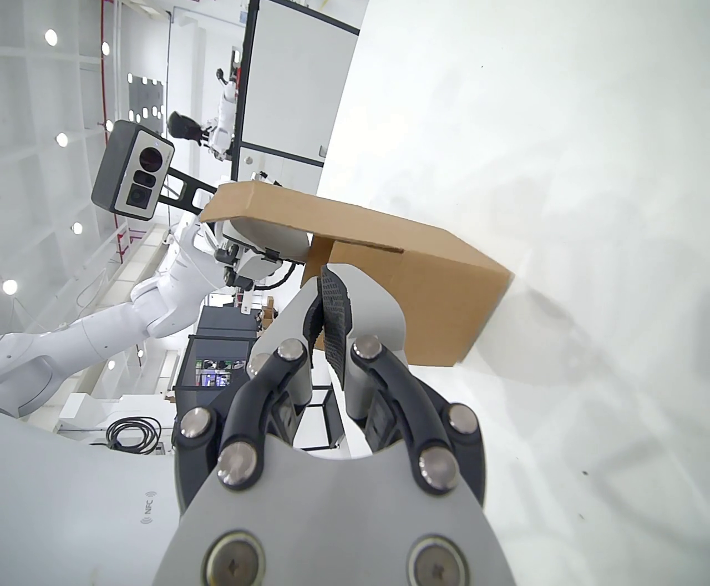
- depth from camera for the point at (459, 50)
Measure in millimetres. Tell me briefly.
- The camera sees the point at (459, 50) at a depth of 226 millimetres.
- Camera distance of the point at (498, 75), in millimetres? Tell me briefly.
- The camera sees the point at (498, 75) at a depth of 183 millimetres.
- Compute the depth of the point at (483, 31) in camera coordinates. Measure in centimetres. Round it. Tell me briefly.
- The point at (483, 31) sits 20 centimetres from the camera.
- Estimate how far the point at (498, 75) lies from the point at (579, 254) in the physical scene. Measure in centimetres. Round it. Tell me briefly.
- Measured point to point, the point at (579, 254) and the point at (498, 75) are 15 centimetres apart.
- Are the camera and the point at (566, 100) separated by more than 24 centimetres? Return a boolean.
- false
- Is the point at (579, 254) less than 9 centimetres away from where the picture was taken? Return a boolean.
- false
